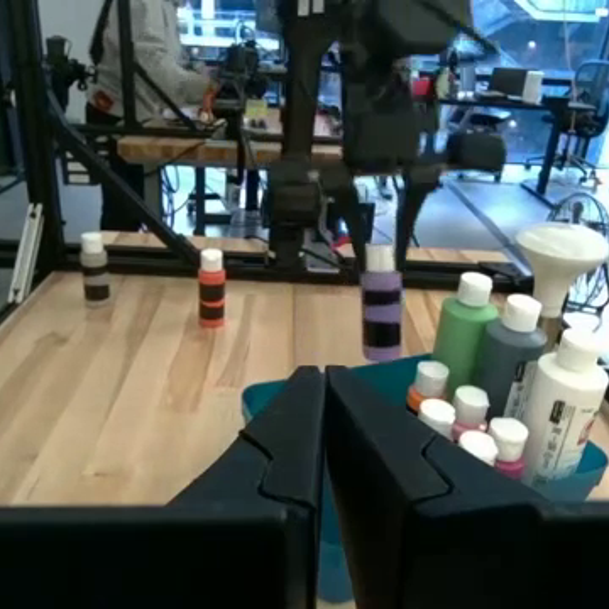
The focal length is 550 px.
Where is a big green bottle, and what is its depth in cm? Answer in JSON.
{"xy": [471, 312], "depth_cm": 48.1}
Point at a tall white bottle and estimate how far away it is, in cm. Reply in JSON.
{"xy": [572, 379], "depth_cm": 39.3}
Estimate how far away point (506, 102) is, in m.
3.738
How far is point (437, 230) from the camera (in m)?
3.384
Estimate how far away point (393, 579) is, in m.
0.067
